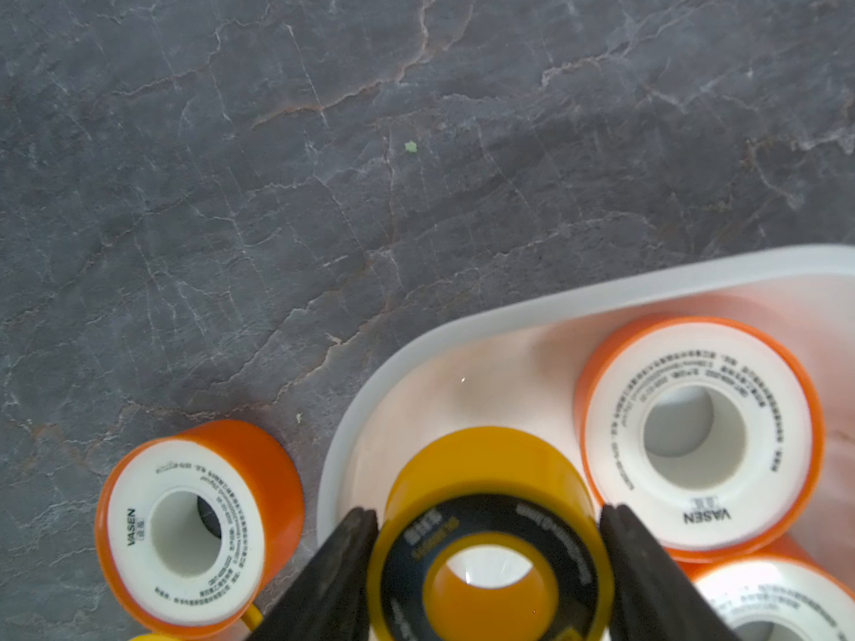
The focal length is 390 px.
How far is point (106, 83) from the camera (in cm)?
17.5
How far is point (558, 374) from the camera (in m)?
0.15
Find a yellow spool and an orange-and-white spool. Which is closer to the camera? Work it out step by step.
Yellow spool: at (488, 488), depth ≈ 8.1 cm
Orange-and-white spool: at (187, 576), depth ≈ 15.1 cm
Comparison: 8.1 < 15.1
Answer: yellow spool
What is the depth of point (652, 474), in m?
0.12
